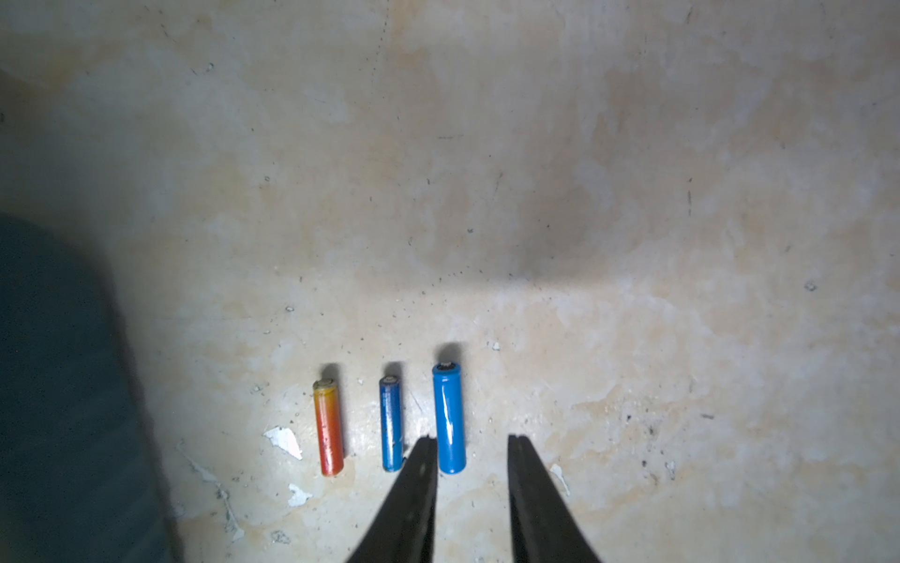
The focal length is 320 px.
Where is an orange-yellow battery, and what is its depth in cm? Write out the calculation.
Position in the image: (326, 385)
Endpoints: (324, 378), (334, 475)
Apparent size = sqrt((334 - 324)**2 + (475 - 378)**2) = 98 px
Actual size ~ 4.4 cm
Depth = focal length * actual size / apparent size = 320 * 4.4 / 98 = 14.4 cm
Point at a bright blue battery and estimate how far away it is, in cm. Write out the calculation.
Position in the image: (448, 385)
Endpoints: (446, 363), (453, 473)
Apparent size = sqrt((453 - 446)**2 + (473 - 363)**2) = 110 px
Actual size ~ 5.0 cm
Depth = focal length * actual size / apparent size = 320 * 5.0 / 110 = 14.5 cm
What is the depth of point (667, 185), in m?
0.159
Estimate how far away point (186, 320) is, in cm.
14.5
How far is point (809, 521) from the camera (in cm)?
19.2
